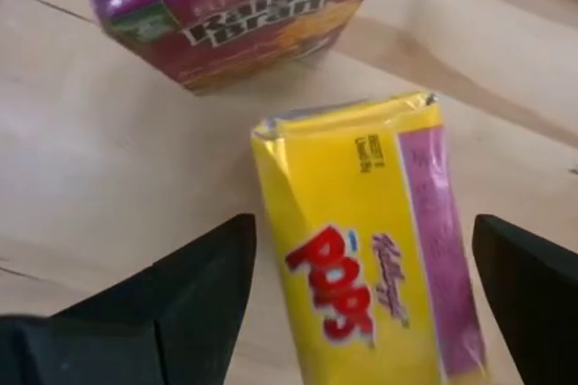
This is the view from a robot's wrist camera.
Which direction and how far sideways to align the fingertips with the yellow cereal box near (362, 236)? Roughly is fine.
left 4 mm
